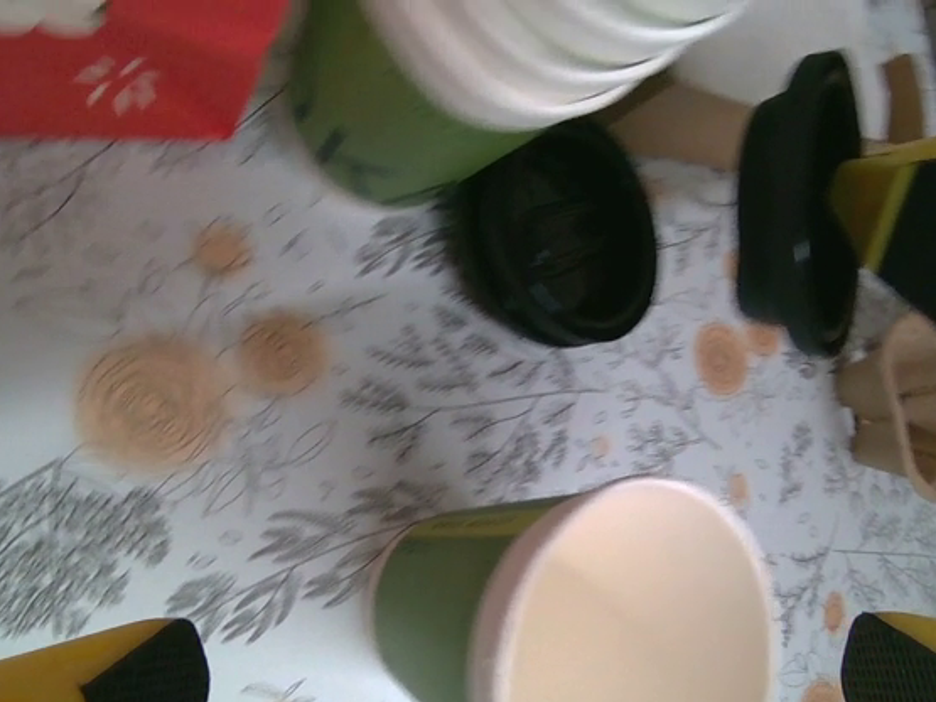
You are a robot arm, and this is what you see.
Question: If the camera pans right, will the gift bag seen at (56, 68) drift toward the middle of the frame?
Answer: no

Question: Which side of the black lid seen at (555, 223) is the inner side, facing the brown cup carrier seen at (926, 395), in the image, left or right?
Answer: right

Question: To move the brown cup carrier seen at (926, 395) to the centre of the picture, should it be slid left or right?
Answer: left

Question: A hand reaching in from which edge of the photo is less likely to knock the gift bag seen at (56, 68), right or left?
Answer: right

